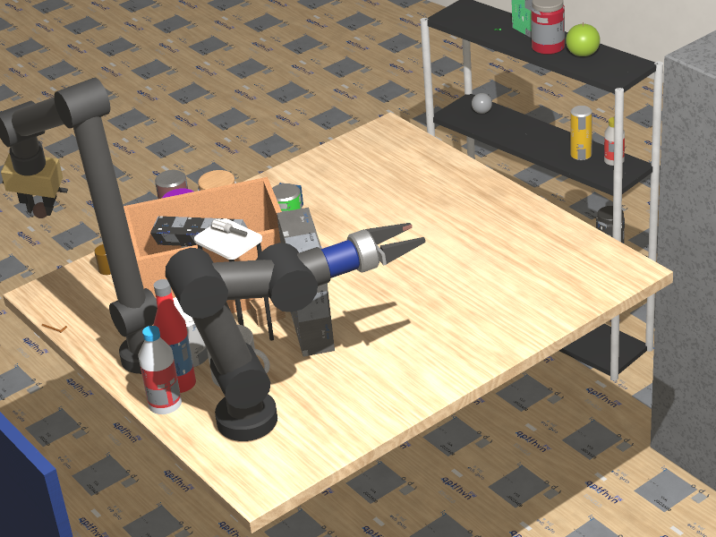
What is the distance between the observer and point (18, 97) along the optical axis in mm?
5814

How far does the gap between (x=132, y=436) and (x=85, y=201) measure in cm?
119.1

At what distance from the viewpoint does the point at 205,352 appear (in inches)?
120.90

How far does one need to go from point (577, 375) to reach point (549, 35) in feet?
3.114

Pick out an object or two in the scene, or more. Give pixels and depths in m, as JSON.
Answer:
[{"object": "bottle", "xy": [174, 334], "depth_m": 2.939}]

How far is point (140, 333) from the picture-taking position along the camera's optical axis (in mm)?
3036

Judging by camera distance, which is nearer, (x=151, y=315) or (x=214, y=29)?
(x=151, y=315)

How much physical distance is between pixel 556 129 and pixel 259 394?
1.638m

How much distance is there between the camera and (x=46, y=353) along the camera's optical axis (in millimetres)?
4575

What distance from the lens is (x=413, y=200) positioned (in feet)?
11.430

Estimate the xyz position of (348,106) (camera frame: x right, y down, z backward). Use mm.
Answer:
(-32, -560, -5576)

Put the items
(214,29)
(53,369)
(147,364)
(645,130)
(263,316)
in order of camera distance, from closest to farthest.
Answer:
(147,364) < (263,316) < (53,369) < (645,130) < (214,29)

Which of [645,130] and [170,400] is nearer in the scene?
[170,400]

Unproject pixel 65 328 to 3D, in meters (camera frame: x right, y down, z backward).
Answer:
(-0.579, 0.118, -3.205)

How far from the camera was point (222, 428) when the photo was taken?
2.892 metres

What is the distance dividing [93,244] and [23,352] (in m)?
0.535

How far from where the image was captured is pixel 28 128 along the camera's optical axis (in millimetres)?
3014

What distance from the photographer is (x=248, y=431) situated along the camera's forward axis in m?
2.875
